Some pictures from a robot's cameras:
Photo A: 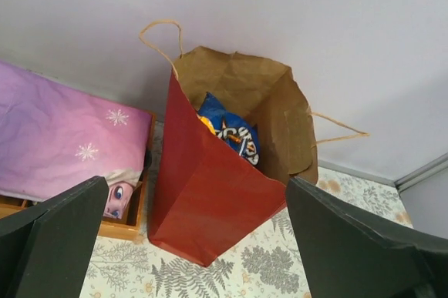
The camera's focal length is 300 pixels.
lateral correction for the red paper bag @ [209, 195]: Right: 1.3 centimeters.
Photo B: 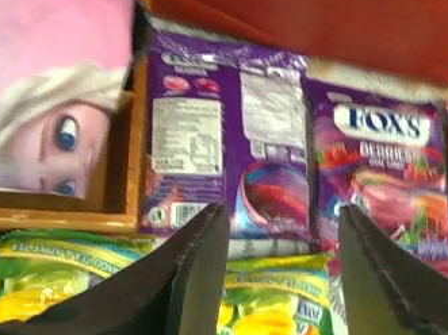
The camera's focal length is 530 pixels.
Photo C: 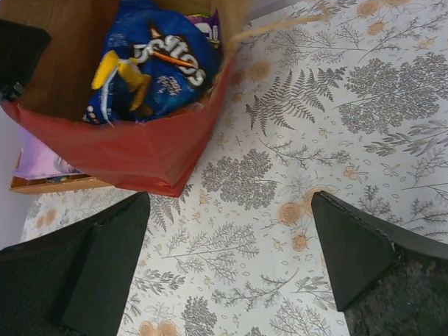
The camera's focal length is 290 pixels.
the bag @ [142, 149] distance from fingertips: 19.2 centimeters.
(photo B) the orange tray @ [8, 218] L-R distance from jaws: Left: 15.7 centimeters.
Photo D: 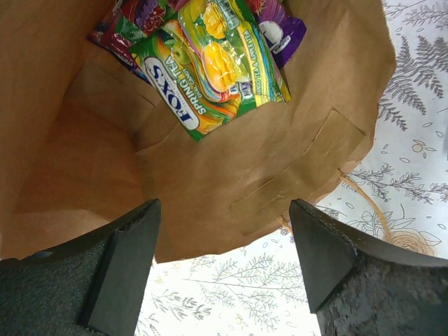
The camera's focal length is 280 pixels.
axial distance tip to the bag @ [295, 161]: 11.0 centimeters.
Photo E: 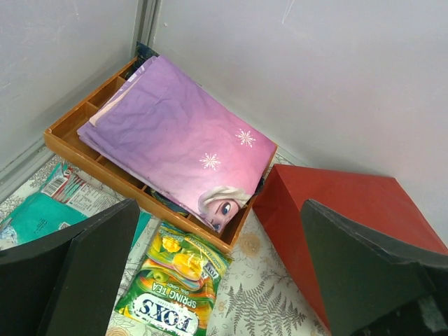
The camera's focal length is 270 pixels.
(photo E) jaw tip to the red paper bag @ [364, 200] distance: 43.0 centimeters.
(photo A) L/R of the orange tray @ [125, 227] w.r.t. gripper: Left.
